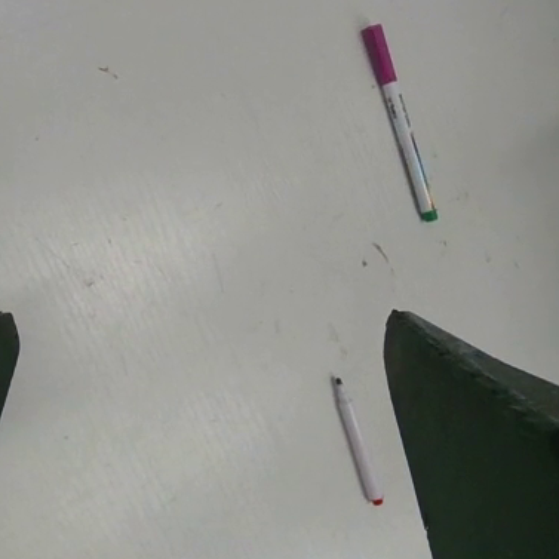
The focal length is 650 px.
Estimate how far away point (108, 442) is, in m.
0.348
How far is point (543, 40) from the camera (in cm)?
50.5
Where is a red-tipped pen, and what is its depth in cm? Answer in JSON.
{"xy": [356, 420], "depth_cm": 40.9}
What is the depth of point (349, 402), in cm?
40.7
